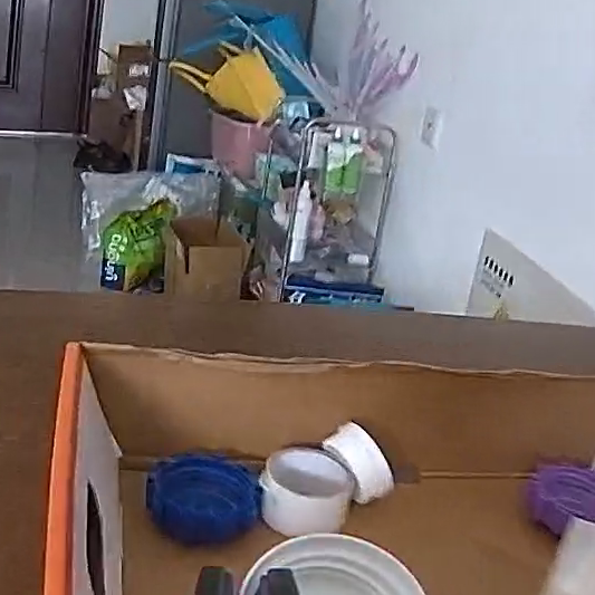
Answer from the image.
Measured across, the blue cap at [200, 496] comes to 5.2 cm.
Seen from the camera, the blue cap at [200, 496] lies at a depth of 37.9 cm.
